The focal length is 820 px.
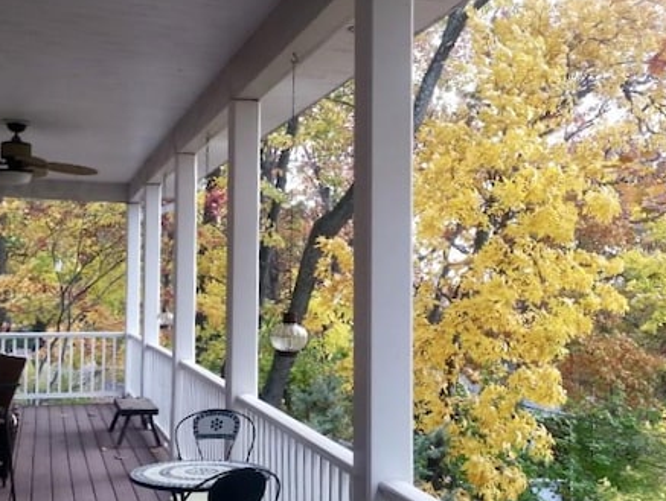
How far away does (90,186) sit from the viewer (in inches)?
427

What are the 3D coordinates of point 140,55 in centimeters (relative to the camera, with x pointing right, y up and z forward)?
(-112, 115, 490)

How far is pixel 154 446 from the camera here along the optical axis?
764 centimetres

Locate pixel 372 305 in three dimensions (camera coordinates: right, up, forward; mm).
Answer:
(135, -185, 2759)

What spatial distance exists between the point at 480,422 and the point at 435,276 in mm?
1417

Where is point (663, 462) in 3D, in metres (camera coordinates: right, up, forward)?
(3.21, -2.06, 7.74)

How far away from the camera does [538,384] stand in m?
6.95

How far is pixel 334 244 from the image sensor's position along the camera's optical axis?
8.18 m

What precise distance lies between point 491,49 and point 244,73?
3.78m

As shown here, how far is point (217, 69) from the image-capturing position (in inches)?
202

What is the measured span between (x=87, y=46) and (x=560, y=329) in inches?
168

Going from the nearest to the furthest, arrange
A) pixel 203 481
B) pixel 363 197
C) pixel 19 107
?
1. pixel 363 197
2. pixel 203 481
3. pixel 19 107

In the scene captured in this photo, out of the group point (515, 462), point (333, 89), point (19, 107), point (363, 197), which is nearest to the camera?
point (363, 197)

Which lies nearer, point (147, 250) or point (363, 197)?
point (363, 197)

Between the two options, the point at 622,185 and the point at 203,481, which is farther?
the point at 622,185

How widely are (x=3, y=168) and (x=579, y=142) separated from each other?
4.95 meters

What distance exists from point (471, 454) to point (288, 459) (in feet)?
12.6

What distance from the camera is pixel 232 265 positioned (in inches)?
195

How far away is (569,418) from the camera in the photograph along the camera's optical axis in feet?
27.9

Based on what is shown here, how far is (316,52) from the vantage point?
13.7 ft

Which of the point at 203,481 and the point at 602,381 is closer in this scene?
the point at 203,481

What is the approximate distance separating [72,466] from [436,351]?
322 cm

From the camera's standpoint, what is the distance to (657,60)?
6104 millimetres
